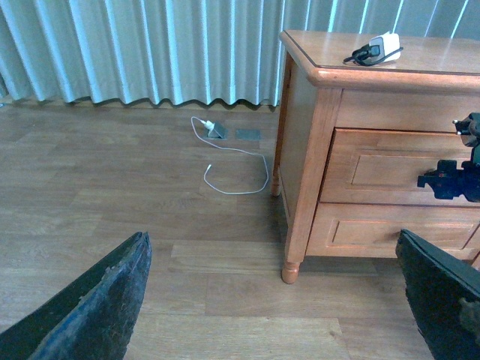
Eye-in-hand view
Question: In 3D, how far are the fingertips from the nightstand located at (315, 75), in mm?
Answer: 376 mm

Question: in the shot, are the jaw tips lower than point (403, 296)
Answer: no

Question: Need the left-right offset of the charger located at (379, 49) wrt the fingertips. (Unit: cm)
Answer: 19.2 cm right

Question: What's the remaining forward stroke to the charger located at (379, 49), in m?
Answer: 0.388 m

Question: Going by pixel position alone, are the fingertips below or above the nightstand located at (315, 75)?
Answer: below

